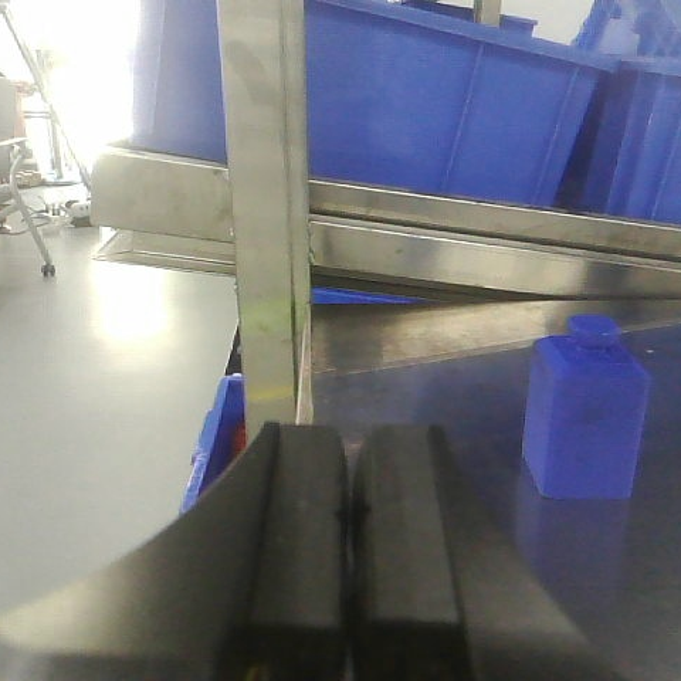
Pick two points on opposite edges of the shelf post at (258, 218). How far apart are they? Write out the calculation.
Actual size ≈ 6.1 cm
Edge pixels: (232, 219), (308, 217)
Size in pixels = √((308 − 232)² + (219 − 217)²) = 76 px
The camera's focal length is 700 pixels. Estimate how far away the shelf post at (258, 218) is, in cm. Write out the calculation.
Distance from the camera = focal length × actual size / size in pixels = 700 × 6.1 / 76 = 56.2 cm
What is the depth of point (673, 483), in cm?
35.8
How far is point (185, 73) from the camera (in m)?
0.622
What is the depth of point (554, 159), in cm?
71.0
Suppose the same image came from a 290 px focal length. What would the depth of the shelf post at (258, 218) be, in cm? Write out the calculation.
Distance from the camera = focal length × actual size / size in pixels = 290 × 6.1 / 76 = 23.3 cm
